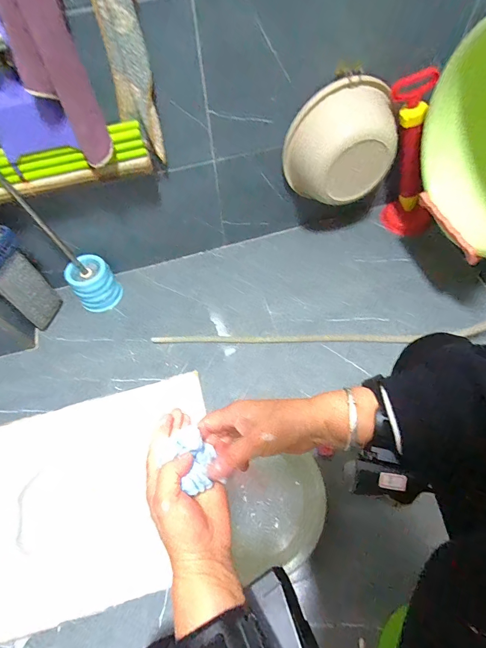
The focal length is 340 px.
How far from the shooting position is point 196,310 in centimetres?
98.0

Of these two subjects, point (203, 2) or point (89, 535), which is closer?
point (203, 2)

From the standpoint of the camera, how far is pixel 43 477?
797 mm

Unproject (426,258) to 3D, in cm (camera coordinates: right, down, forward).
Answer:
(56.2, -19.6, 105.7)

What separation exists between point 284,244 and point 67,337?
682mm

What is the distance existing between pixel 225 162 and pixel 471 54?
51.3 centimetres

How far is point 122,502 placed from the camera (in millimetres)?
746

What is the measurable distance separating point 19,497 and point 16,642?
11.03 inches

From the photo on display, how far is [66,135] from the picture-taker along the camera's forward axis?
67.1 centimetres

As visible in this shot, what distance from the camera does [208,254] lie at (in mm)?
1074

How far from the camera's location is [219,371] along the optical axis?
2.836 ft

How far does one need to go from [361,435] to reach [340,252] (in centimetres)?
81.3

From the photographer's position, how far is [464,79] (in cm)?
69.2

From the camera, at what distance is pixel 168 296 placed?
1.005 m

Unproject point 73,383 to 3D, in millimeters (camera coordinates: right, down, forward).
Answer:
(-444, 160, 884)

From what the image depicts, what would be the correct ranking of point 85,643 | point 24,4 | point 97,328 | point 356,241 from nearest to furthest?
point 24,4 < point 85,643 < point 97,328 < point 356,241

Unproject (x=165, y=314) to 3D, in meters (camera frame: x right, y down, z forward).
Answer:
(-0.223, -0.024, 0.979)

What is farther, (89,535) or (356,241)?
(356,241)

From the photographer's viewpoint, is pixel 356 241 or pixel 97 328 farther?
pixel 356 241

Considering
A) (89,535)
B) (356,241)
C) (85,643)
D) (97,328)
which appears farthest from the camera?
(356,241)

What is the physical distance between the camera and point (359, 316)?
3.039 feet

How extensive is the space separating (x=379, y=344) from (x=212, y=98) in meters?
0.680

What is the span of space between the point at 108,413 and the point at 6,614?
425 millimetres
